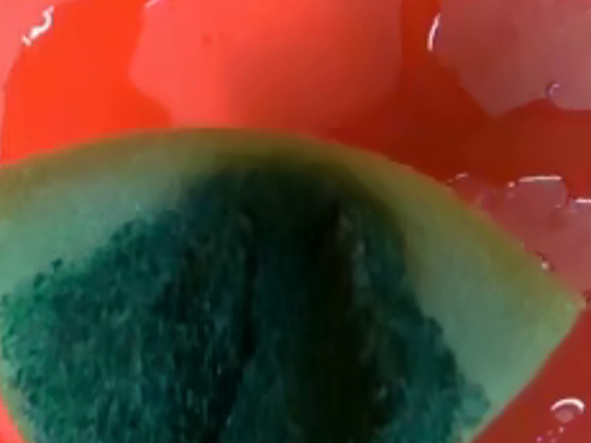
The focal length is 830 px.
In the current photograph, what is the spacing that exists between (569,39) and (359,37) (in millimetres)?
49

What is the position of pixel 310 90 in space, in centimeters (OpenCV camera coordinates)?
(0.3, -2.9, 18.2)

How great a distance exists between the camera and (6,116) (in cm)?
17.0

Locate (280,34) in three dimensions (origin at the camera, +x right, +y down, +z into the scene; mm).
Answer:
(-4, -40, 176)

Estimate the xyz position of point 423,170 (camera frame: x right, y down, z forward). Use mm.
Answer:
(29, -12, 195)

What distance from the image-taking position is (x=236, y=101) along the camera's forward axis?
0.18 m

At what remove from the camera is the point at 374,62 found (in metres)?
0.18

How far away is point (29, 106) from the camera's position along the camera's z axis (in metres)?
0.17

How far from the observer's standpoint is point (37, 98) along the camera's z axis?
17.0 centimetres

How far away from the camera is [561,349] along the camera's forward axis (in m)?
0.23

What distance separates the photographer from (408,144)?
19.2 cm

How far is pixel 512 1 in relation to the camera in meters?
0.18

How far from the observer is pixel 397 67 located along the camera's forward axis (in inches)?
7.27
